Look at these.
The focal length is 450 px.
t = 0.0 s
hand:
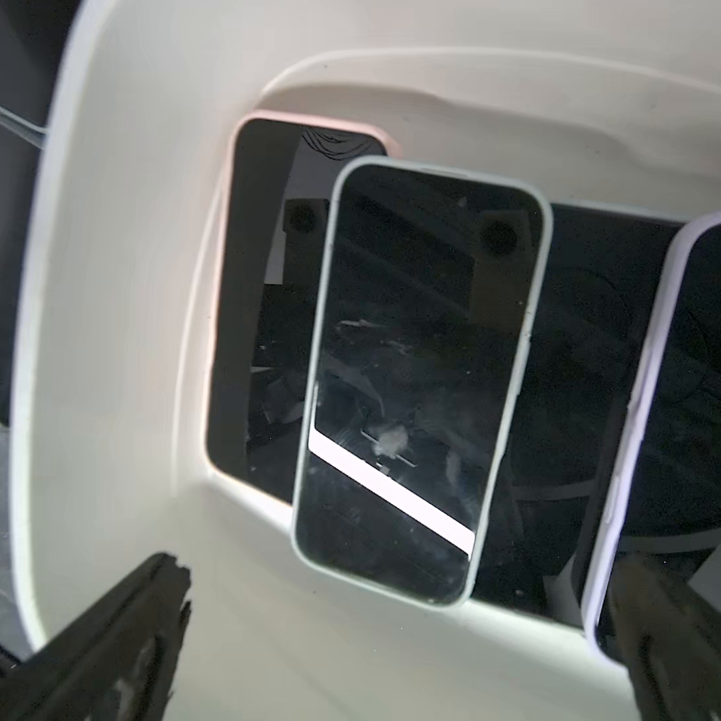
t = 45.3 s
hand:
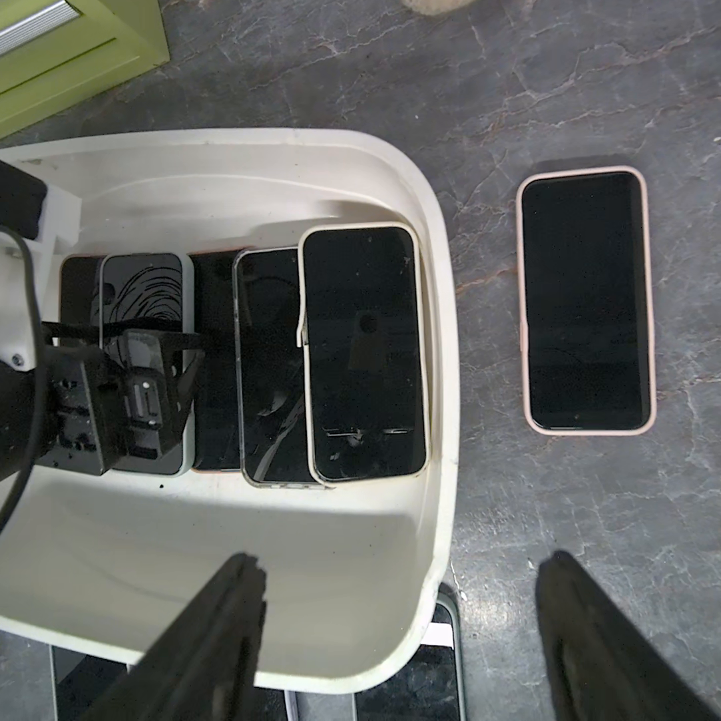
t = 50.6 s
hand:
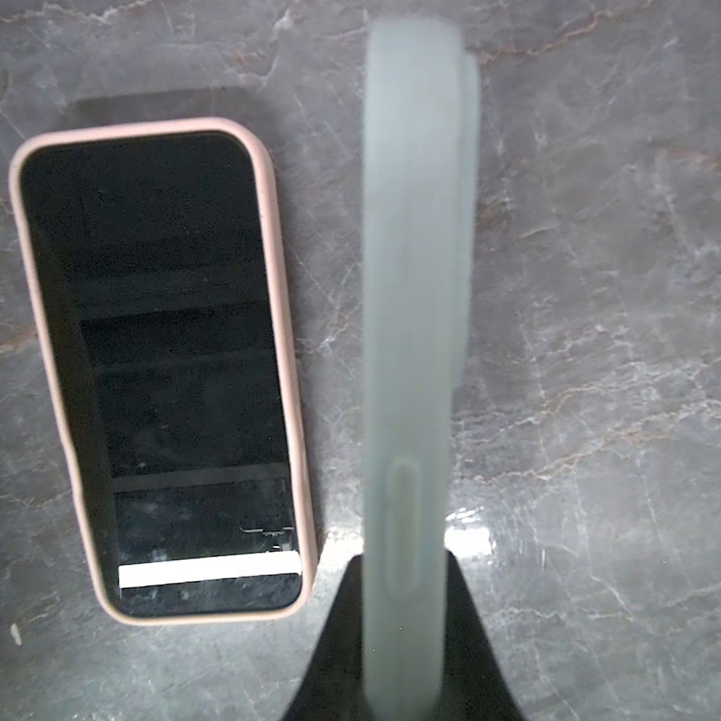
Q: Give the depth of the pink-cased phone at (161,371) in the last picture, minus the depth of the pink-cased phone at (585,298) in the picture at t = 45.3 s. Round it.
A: -14 cm
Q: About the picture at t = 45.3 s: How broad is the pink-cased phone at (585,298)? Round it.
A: 8 cm
